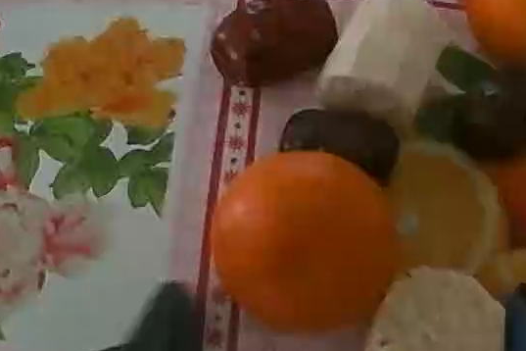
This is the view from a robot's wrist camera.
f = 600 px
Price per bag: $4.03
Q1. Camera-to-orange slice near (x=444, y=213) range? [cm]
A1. 14.0

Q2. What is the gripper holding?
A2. The gripper doesn't appear to be holding anything.

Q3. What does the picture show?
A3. It shows oranges, shiny brown date-like items and pale cut pieces that look like banana on a floral tablecloth.

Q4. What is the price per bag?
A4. The price is $4.03 per bag.

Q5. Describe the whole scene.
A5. Whole and cut oranges sit with glossy dark brown items and pale, banana-like pieces on the right side of a patterned cloth. The left side of the cloth is mostly clear, with printed orange and pink flowers and green leaves. Dark gripper parts show at the bottom edge.

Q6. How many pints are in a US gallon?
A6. There are 8 pints in a US gallon.

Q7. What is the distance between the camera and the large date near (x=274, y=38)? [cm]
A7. 13.7

